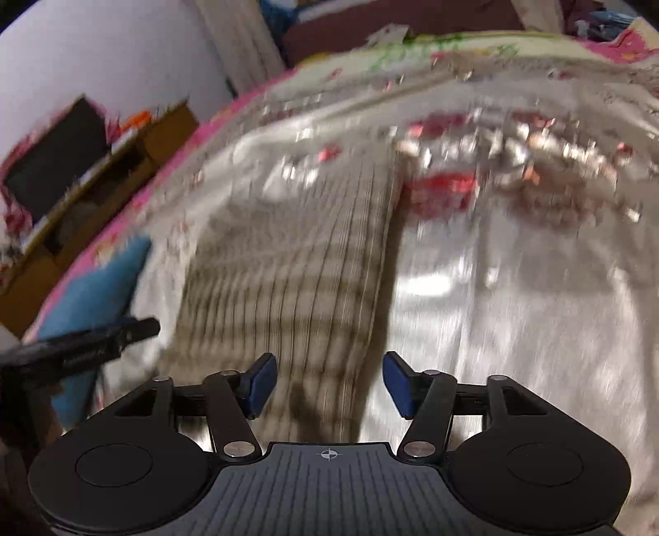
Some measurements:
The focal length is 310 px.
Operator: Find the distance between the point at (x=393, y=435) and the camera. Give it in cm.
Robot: 17 cm
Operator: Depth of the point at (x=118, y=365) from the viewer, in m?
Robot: 0.29 m
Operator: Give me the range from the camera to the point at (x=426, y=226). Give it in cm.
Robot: 26 cm
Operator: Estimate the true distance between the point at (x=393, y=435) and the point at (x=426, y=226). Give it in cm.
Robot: 17 cm
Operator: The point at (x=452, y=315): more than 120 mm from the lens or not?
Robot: yep
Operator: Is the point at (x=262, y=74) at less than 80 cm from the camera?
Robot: nope
